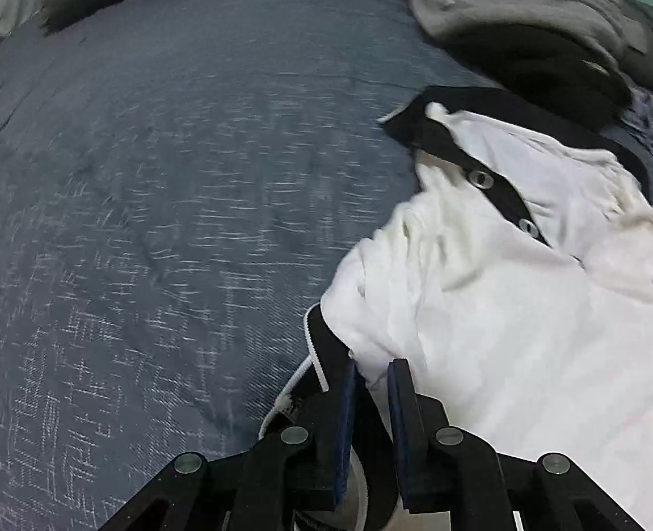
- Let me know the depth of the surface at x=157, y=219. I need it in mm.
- approximately 207 mm
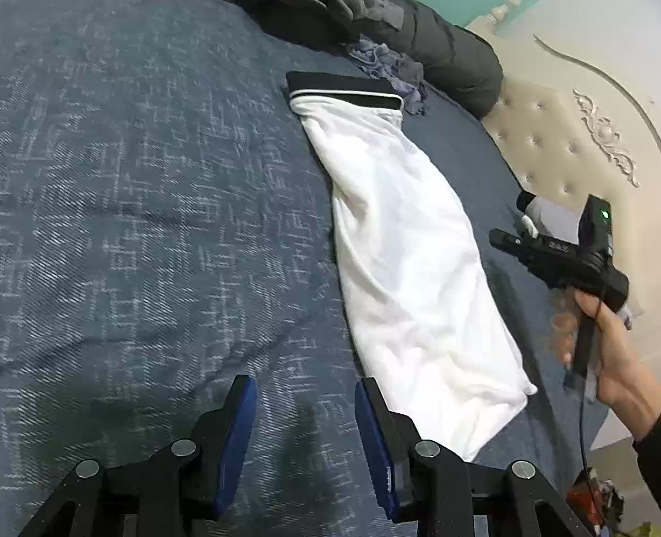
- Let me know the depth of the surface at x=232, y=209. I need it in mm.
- approximately 186 mm
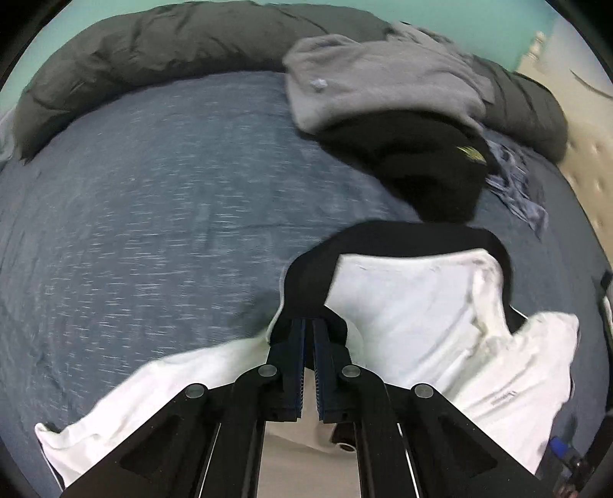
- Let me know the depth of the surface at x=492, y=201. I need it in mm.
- approximately 294 mm
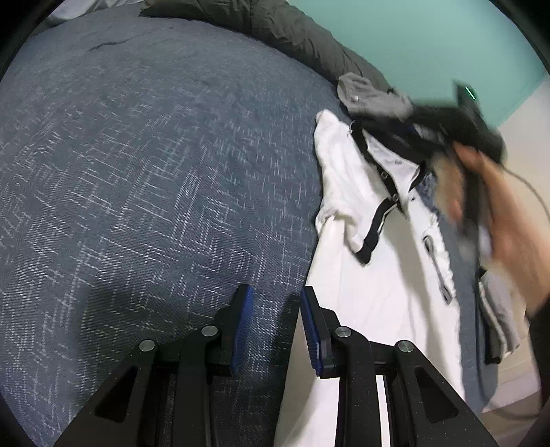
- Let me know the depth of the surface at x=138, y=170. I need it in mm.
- approximately 112 mm
